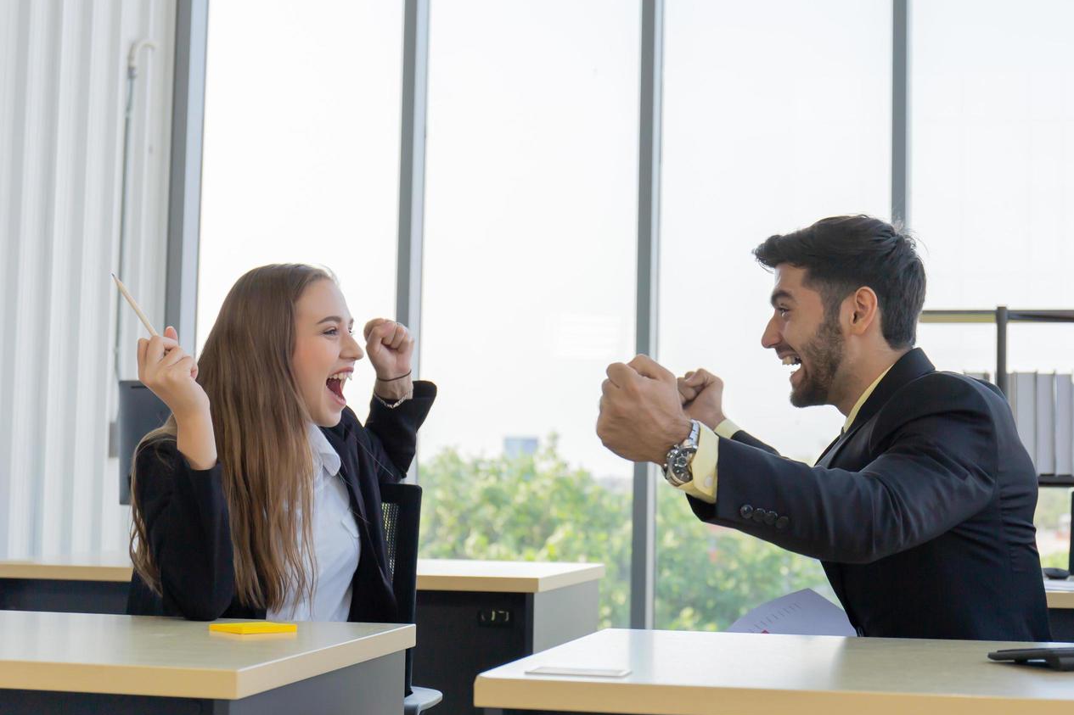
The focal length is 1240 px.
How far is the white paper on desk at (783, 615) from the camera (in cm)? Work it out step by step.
Edges: (726, 629), (855, 634)
Actual span ≈ 19.1 cm
Apparent span = √((855 − 726)² + (634 − 629)²) = 129 px
Distance = focal length × actual span / apparent span = 1240 × 19.1 / 129 = 183.6 cm
